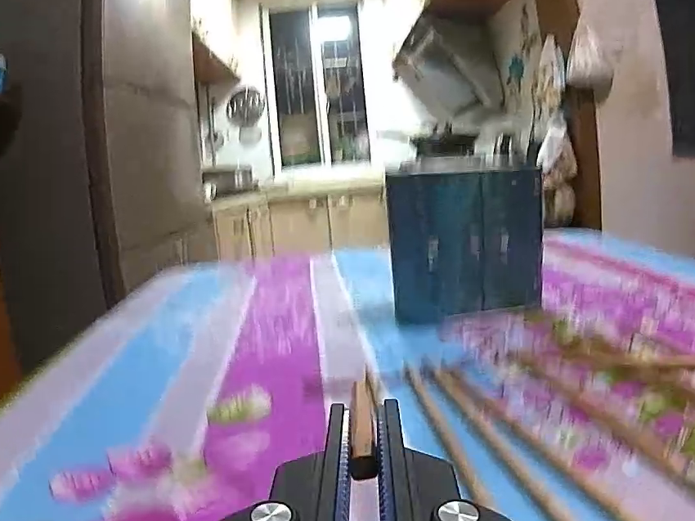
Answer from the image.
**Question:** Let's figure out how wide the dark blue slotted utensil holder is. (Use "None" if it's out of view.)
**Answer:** 14.2cm

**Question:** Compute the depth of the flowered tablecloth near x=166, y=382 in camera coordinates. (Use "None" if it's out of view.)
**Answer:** 36.6cm

